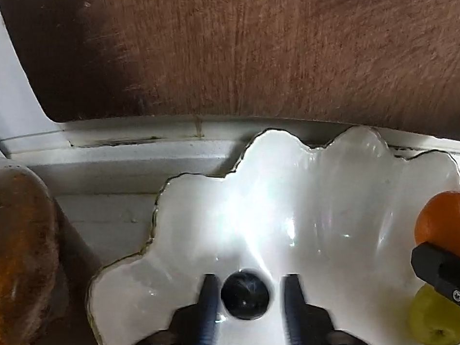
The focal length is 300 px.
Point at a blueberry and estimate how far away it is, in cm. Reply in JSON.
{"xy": [244, 292], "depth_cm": 11.7}
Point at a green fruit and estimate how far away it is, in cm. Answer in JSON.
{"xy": [436, 320], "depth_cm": 14.1}
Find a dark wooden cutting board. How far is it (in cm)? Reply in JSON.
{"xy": [403, 3], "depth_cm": 8.5}
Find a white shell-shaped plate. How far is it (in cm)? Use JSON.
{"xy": [330, 215], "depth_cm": 19.8}
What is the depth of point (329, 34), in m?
0.10
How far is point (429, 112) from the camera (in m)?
0.13
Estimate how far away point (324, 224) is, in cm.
19.8
